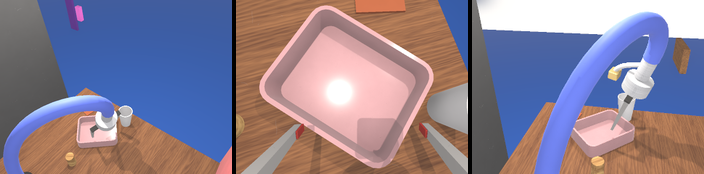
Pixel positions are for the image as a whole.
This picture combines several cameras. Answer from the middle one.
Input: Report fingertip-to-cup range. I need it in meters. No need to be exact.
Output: 0.10 m.
